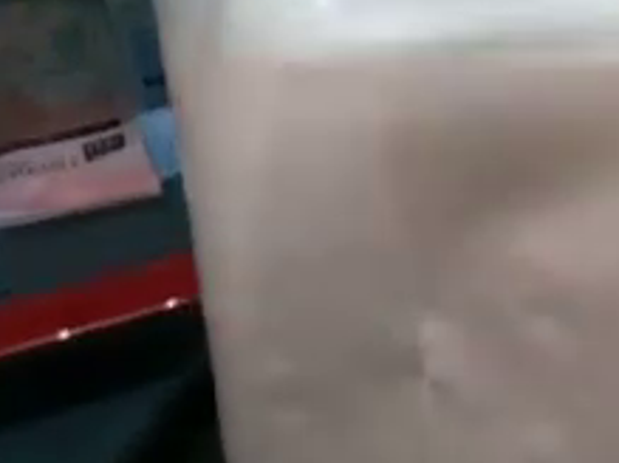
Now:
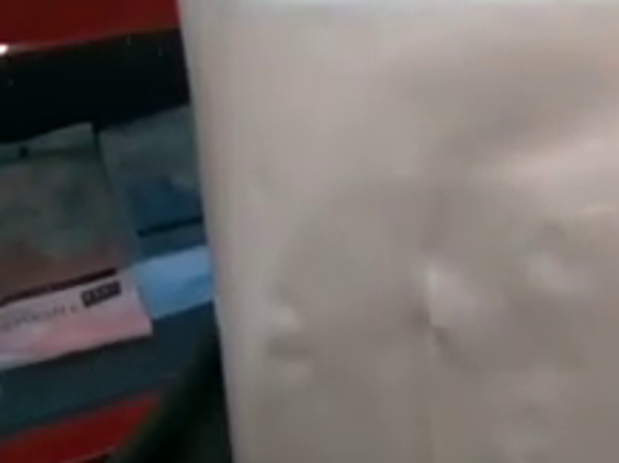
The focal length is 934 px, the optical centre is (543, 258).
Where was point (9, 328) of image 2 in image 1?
[4, 182]
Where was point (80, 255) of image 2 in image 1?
[80, 104]
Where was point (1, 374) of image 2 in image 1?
out of view
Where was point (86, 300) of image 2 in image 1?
[87, 153]
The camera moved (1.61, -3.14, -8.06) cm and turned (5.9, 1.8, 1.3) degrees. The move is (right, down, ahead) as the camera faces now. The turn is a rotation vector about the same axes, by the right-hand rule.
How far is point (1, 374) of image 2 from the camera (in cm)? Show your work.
Match in image 1: out of view, so can't triangulate
Estimated depth: about 71.5 cm
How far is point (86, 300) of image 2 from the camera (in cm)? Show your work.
Match in image 1: (87, 153)
Lens distortion: small
Without the rotation = (87, 153) rotated by (-5.9, -1.8, -1.3) degrees = (52, 260)
Shift in y = 260 - 300 = -40 px
Pixels from centre = 260 - 258 = 2 px
Depth = (focal length * move down - pixels from centre * move ahead) / shift = (934 * (-3.14) - 2 * (-8.06)) / (-40) = (-2932.76 - (-16.12)) / (-40) = -2916.64 / (-40) = 72.9 cm
